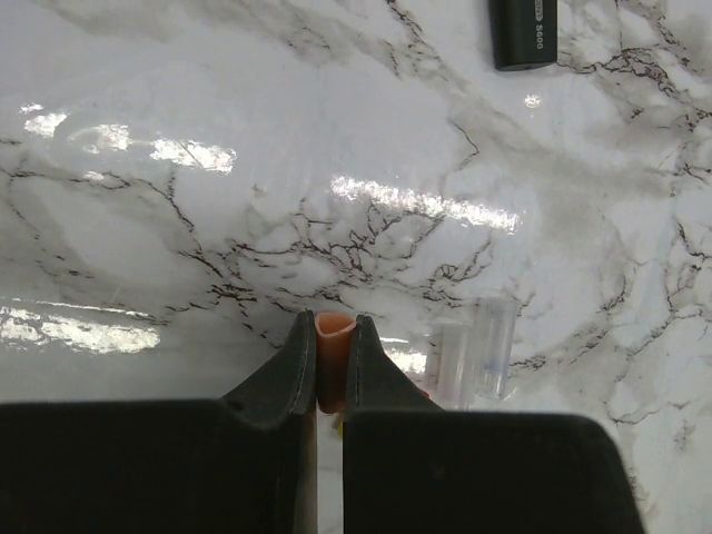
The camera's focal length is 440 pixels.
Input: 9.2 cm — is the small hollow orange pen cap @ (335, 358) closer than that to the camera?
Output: no
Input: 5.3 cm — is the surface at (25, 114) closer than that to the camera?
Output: no
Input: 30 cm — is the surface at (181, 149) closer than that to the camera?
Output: yes
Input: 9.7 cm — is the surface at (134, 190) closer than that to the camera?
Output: no
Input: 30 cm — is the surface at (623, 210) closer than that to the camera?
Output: yes
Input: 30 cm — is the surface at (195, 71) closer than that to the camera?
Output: yes
